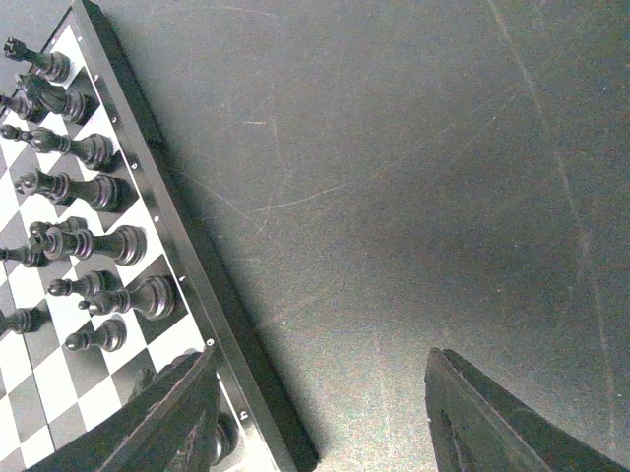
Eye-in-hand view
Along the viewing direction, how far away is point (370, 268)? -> 14.6 cm
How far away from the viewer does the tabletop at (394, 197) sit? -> 14.3 cm
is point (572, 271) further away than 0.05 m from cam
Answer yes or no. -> Yes
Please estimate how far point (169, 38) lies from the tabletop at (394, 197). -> 15.4 cm
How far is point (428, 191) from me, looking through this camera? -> 13.7 cm
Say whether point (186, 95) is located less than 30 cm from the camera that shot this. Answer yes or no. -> Yes
